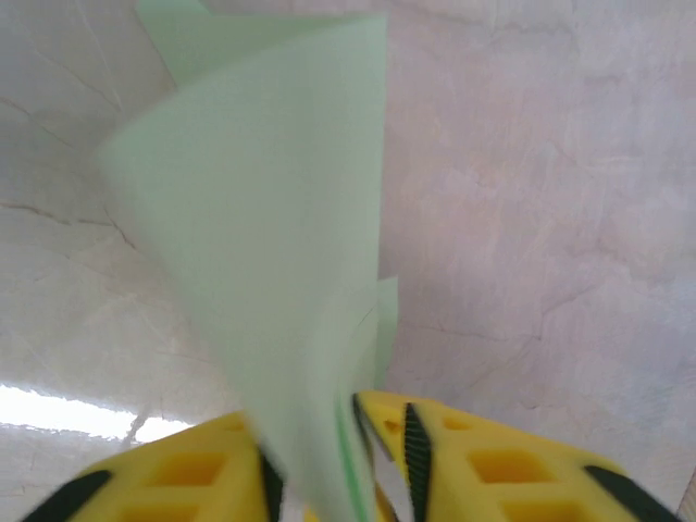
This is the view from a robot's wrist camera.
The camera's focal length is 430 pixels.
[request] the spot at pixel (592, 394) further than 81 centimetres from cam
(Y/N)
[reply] N
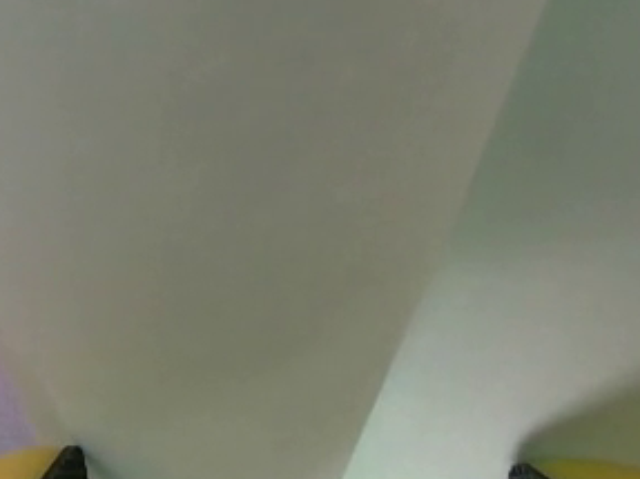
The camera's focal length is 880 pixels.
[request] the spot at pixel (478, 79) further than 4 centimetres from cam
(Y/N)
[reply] Y
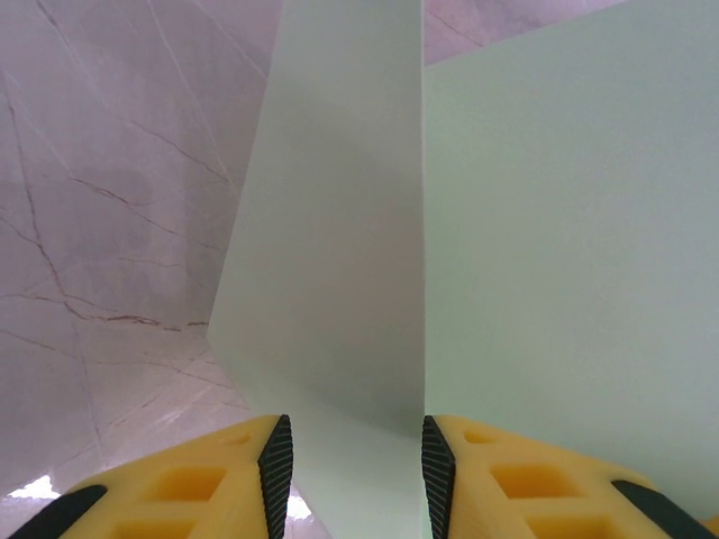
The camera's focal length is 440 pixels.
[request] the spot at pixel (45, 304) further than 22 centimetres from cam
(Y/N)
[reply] N
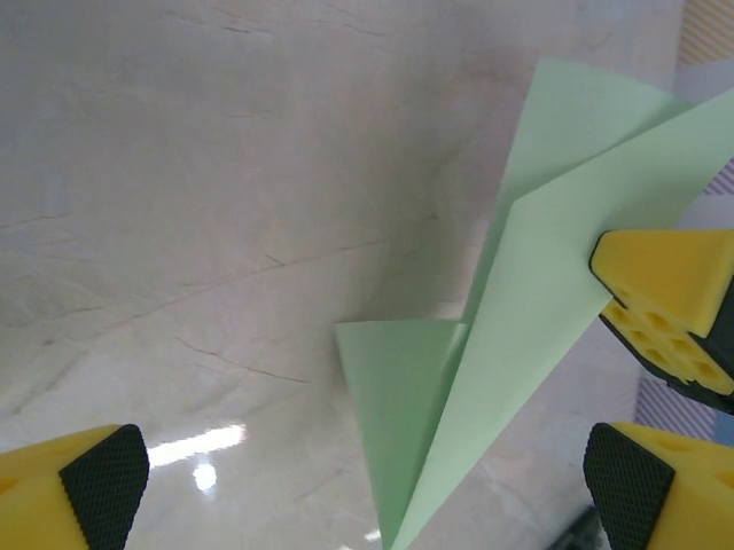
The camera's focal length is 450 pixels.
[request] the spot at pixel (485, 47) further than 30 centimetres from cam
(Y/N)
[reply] N
